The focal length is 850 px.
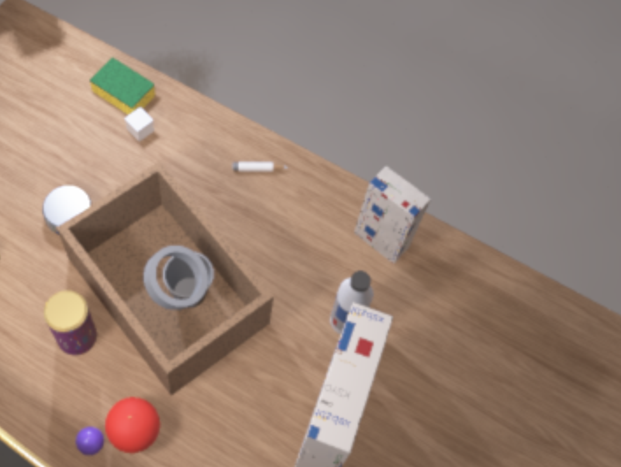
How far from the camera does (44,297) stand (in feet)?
4.55

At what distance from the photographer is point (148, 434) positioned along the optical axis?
1.24m

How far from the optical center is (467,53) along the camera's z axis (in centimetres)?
271.4

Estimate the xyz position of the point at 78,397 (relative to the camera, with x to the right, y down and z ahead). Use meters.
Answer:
(-0.366, 0.259, 1.320)

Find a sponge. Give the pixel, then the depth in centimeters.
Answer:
[123, 86], 154.5 centimeters

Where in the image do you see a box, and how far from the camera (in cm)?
(342, 397), 107.5 cm

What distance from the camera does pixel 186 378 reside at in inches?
51.94

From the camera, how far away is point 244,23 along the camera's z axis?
2692mm

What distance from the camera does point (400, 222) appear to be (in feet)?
4.46

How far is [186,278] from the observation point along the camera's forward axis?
1421 millimetres

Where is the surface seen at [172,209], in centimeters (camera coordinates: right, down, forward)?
(-23.5, -4.0, 144.2)

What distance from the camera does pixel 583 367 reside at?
1426 millimetres

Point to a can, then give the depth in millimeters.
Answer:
(71, 322), 1247 millimeters
